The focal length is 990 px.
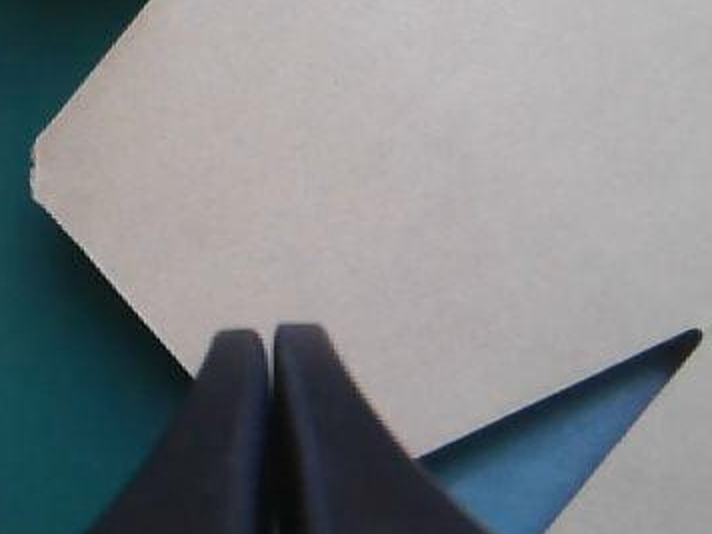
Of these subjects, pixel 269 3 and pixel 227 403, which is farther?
pixel 269 3

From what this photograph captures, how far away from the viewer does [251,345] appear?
11.2cm

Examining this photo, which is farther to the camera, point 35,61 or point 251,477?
point 35,61

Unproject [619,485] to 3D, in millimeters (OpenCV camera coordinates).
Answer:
(58, 48, 240)

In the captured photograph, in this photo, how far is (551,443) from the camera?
0.244 m

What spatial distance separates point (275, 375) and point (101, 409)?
15.0cm

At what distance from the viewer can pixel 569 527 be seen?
0.239 meters

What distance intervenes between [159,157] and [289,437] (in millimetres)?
189

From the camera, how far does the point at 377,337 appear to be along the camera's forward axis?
255 millimetres

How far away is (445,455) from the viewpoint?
242 mm

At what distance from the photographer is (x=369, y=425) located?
0.095m

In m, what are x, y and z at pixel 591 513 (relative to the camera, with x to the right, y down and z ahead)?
(0.052, 0.055, 0.241)

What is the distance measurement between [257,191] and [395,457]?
18.6cm

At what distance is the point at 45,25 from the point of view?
28.7 centimetres

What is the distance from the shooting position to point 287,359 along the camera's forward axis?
0.107m

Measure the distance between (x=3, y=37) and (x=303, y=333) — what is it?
0.692ft

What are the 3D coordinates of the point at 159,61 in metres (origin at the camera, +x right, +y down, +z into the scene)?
(-0.058, -0.061, 0.285)

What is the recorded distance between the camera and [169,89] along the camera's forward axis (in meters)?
0.281

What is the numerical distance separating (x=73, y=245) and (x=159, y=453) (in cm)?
18.2

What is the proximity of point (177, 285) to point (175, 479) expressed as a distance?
0.577ft

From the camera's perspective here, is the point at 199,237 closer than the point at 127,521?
No
